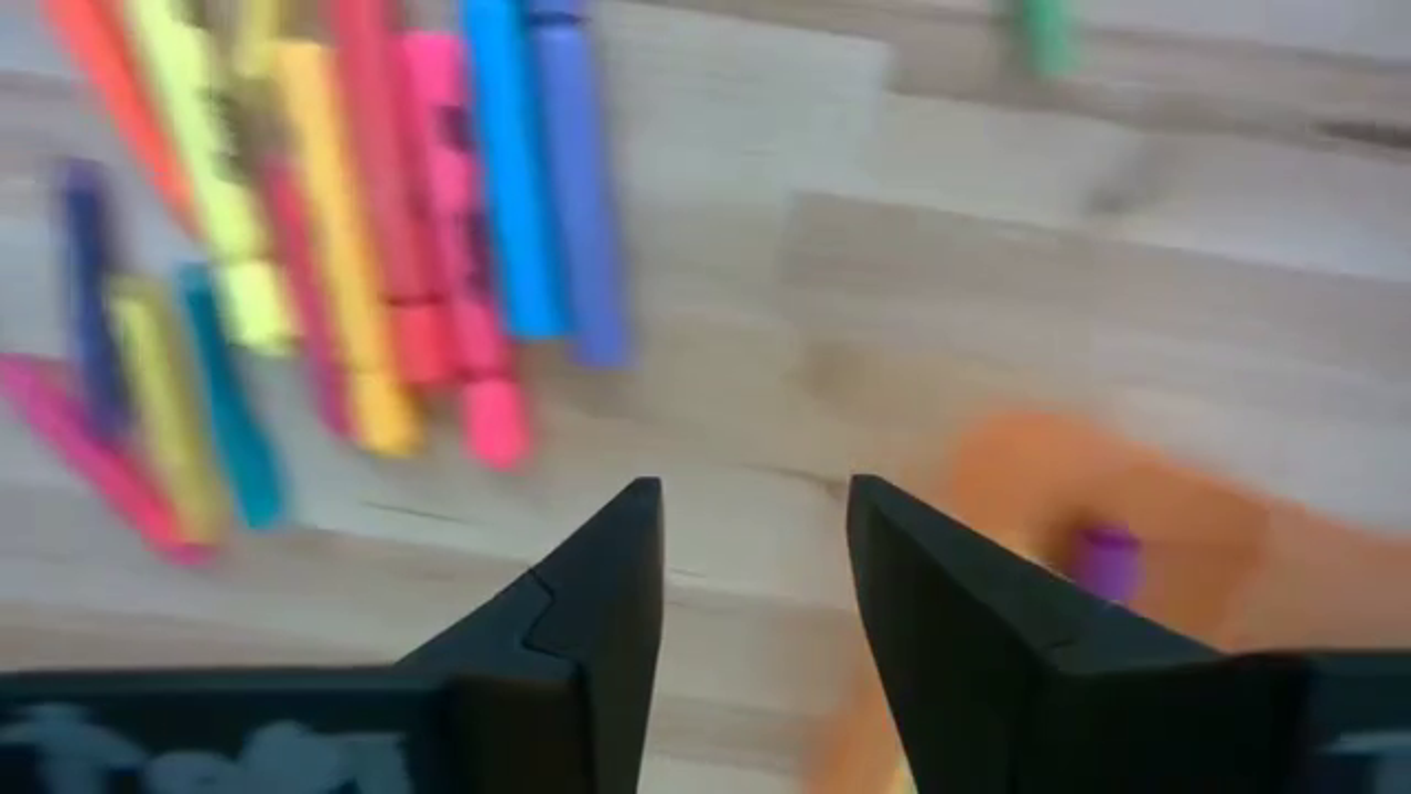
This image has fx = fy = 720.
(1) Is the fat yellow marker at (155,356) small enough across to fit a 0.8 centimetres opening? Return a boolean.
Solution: false
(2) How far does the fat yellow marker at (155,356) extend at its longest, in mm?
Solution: I'd say 90 millimetres.
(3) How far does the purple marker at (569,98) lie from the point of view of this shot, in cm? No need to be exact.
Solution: Somewhere near 20 centimetres.
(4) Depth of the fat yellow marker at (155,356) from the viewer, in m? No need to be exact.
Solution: I'd say 0.23 metres.
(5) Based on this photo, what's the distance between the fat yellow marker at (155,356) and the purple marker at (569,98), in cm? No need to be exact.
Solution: Somewhere around 16 centimetres.
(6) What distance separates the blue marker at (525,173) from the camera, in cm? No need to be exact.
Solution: Approximately 20 centimetres.
